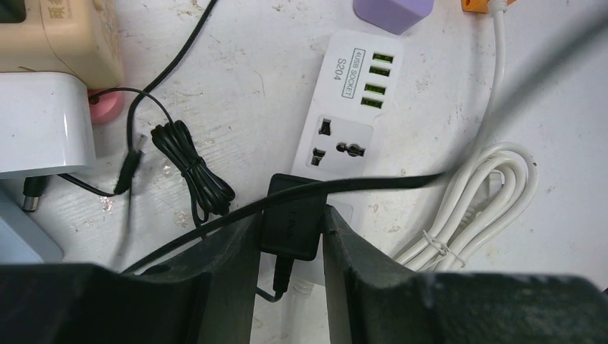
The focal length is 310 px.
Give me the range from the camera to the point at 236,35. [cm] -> 21.0cm
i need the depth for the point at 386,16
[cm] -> 23.0cm
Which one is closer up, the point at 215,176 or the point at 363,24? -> The point at 215,176
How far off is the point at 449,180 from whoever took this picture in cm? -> 25.4cm
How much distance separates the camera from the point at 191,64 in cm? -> 20.0cm
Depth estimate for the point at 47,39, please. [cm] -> 11.6cm
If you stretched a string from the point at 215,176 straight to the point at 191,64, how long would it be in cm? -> 7.5cm
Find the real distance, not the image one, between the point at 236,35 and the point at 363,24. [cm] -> 10.0cm
